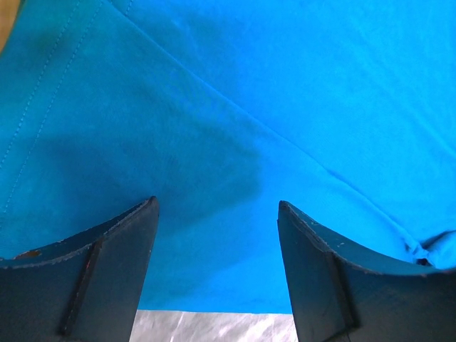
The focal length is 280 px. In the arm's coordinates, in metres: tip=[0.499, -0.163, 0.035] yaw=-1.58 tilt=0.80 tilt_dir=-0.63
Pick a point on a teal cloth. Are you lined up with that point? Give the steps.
Teal cloth: at (224, 108)
Spot straight below the gripper: (199, 194)
Error right in the picture ≈ 0.015 m
Error up in the picture ≈ 0.050 m
Picture right, in the arm's axes = (cos(yaw), sin(yaw)) = (cos(-1.58), sin(-1.58)) = (-0.009, -1.000)
Picture up, in the arm's axes = (-sin(yaw), cos(yaw)) = (1.000, -0.009)
Move = error right × picture right + error up × picture up = 0.015 × (-0.009, -1.000) + 0.050 × (1.000, -0.009) = (0.050, -0.015) m
Goal = tip + move = (0.499, -0.163) + (0.050, -0.015) = (0.549, -0.178) m
Distance to move = √(0.050² + (-0.015)²) = 0.052 m
Lined up (within 0.02 m)? 0.052 ≥ 0.02, so no
